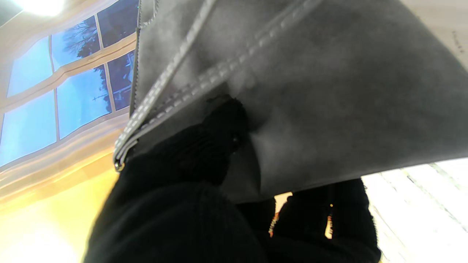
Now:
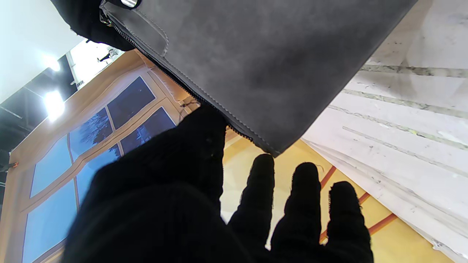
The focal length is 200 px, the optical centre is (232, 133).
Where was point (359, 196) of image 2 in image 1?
hidden
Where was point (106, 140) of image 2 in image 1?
[92, 57]
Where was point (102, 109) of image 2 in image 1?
[90, 16]
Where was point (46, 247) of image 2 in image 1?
[23, 152]
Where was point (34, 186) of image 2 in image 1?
[11, 86]
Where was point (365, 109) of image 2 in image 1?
hidden
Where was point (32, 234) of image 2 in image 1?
[9, 136]
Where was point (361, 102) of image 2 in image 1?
hidden
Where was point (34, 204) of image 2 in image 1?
[12, 106]
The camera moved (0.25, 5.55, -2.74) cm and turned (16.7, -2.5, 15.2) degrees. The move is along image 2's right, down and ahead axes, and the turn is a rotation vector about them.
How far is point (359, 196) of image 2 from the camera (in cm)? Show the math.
Match in image 1: hidden, so can't triangulate
Estimated depth ≈ 49.0 cm
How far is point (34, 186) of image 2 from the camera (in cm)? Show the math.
Match in image 1: (11, 86)
Lens distortion: too large to triangulate
Estimated depth ≈ 86.5 cm
